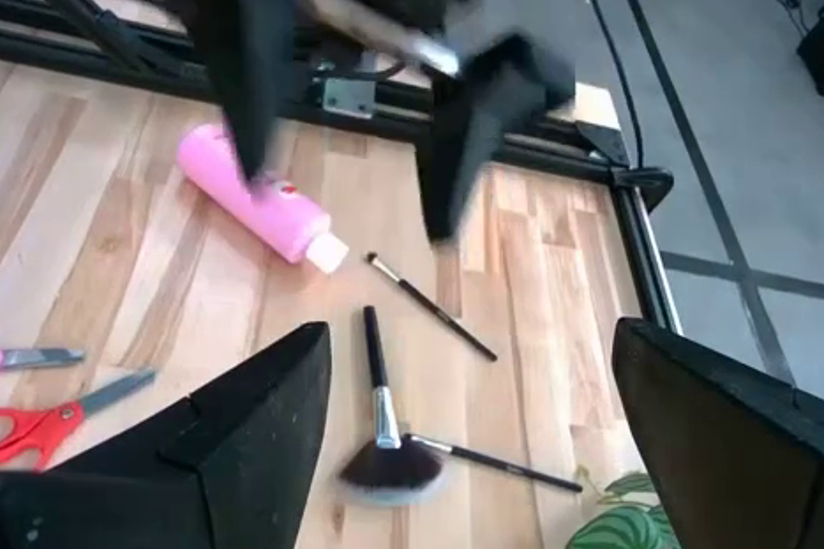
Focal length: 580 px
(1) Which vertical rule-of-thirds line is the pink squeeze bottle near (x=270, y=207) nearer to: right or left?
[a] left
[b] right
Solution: a
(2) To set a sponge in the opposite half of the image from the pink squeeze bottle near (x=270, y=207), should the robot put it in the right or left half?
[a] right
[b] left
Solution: a
